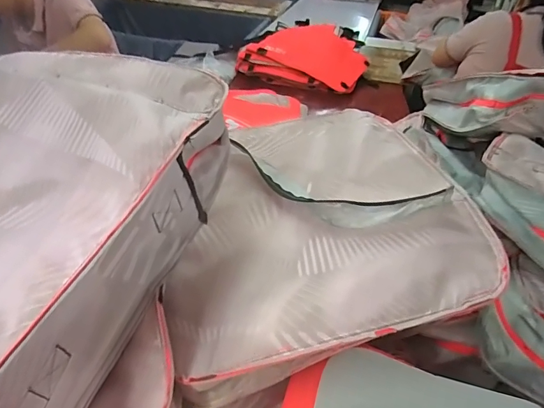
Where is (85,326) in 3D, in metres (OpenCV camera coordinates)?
(-0.157, 0.103, 0.359)

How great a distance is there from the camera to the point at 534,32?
1.417m

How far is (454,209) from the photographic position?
0.476m

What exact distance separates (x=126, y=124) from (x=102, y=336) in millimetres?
196

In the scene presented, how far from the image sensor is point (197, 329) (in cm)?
45.2

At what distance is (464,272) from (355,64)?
1485 millimetres

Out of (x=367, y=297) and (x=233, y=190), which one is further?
(x=233, y=190)

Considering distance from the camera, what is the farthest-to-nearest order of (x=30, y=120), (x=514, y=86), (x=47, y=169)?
(x=514, y=86) > (x=30, y=120) > (x=47, y=169)

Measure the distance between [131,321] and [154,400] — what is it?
0.074 metres

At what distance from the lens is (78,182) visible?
381 millimetres

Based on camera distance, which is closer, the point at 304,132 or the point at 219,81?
the point at 219,81

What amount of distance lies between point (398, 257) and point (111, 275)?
0.920ft

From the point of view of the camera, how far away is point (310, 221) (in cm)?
54.8

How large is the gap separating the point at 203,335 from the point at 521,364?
425 millimetres

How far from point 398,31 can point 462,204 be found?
2.239m

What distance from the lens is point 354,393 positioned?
461 mm

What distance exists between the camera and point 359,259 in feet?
1.508

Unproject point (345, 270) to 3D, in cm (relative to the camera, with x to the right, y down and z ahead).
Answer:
(7.8, 7.1, 45.1)

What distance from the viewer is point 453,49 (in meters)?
1.569

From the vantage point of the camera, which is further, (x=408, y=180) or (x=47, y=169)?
(x=408, y=180)

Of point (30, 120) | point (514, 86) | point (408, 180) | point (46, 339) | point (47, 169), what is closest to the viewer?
point (46, 339)

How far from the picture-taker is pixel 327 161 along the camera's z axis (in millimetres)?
631

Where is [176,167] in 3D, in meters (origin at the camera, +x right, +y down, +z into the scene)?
(-0.092, -0.035, 0.410)
